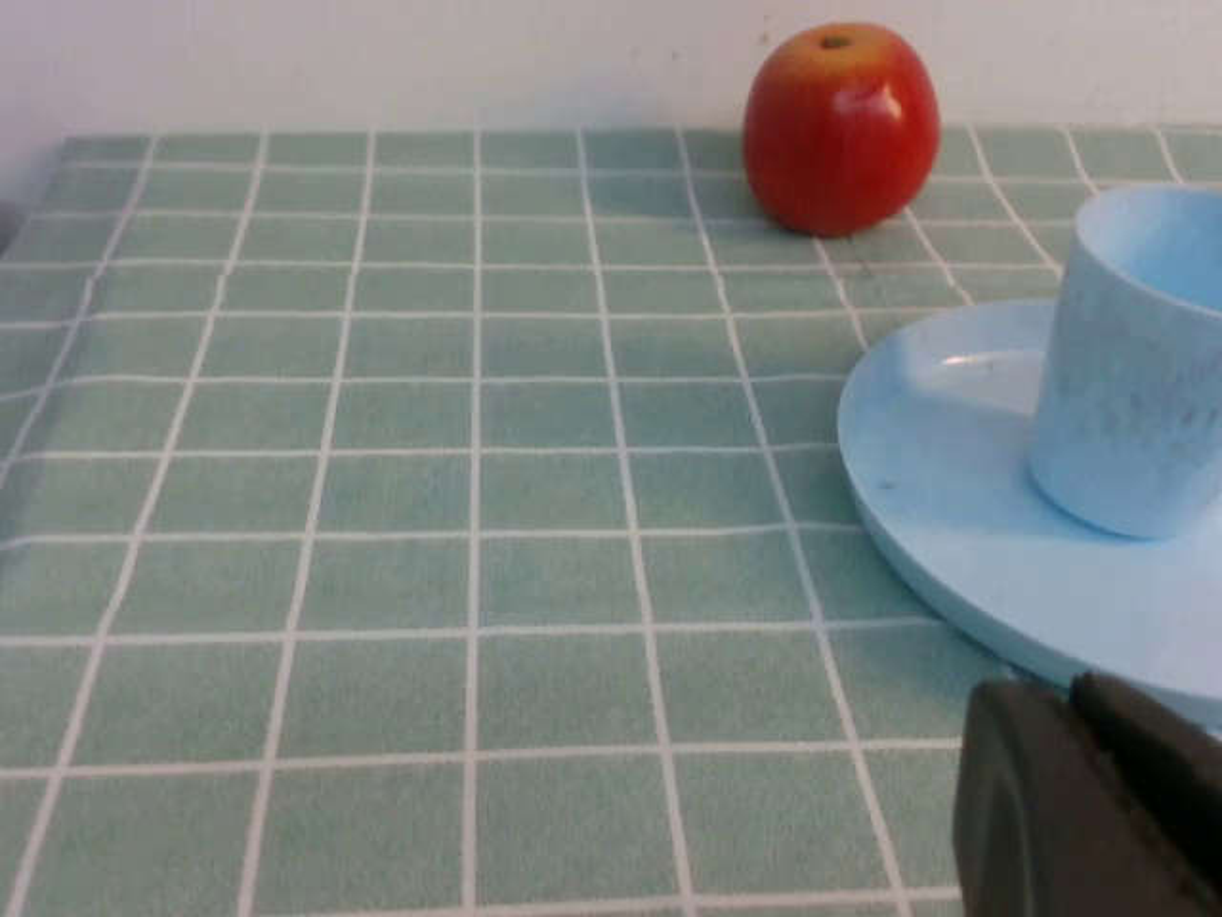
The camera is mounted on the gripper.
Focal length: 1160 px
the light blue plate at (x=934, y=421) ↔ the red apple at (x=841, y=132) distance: 14.1 centimetres.
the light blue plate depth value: 40.3 centimetres.
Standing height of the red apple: 7.7 centimetres.
